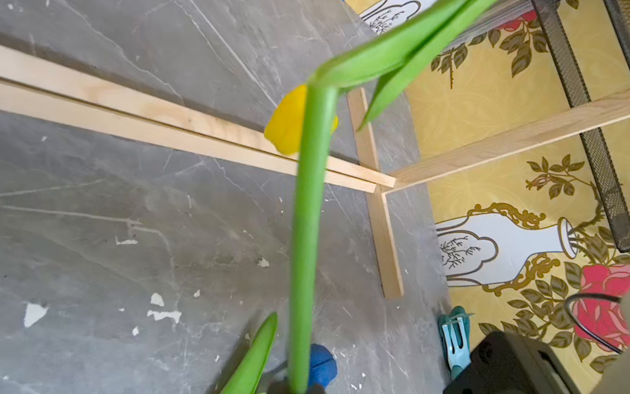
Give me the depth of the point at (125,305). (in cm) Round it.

Depth: 21 cm.

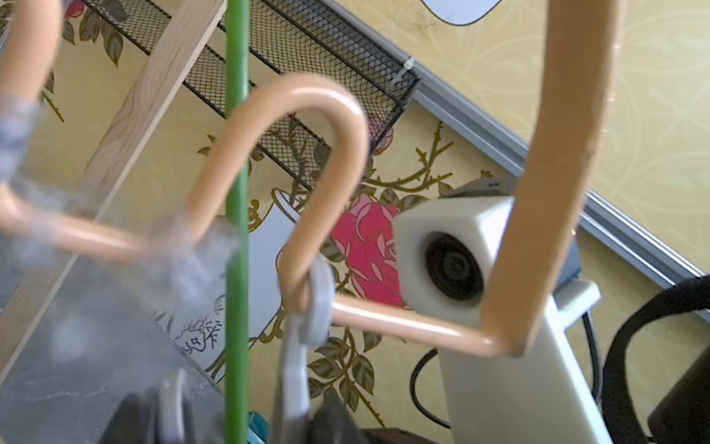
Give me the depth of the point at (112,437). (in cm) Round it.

Depth: 8 cm.

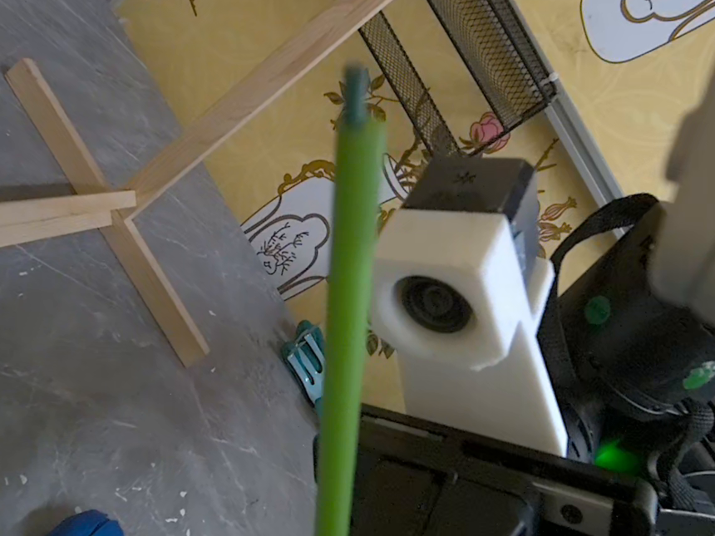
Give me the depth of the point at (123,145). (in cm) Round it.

Depth: 56 cm.

